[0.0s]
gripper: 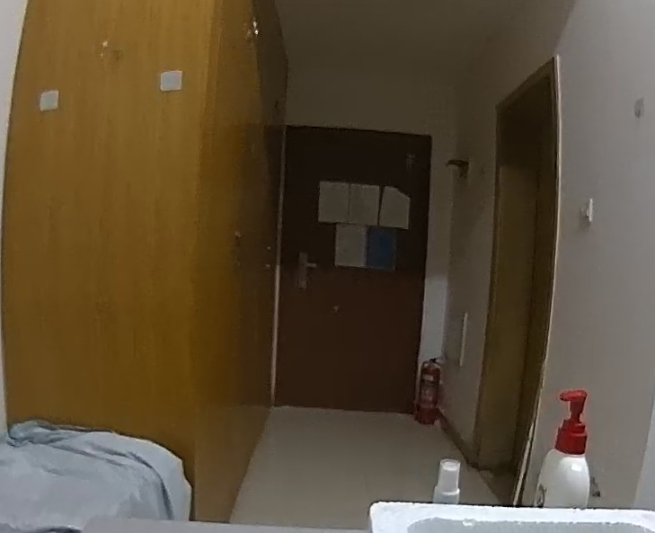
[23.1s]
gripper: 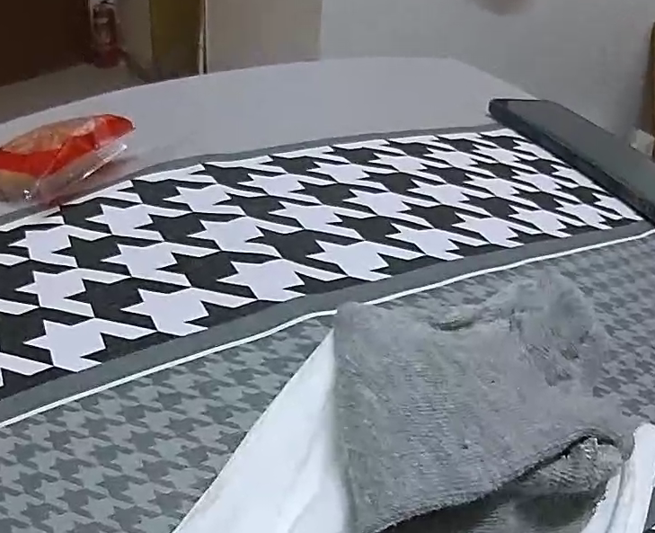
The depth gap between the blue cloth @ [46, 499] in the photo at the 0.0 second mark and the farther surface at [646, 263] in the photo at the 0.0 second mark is 1.4ft.
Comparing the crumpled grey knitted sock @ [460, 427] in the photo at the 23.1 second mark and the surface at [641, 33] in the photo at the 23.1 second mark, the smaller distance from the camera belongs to the crumpled grey knitted sock @ [460, 427] in the photo at the 23.1 second mark.
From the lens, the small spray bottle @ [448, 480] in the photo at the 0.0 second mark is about 1.4ft away.
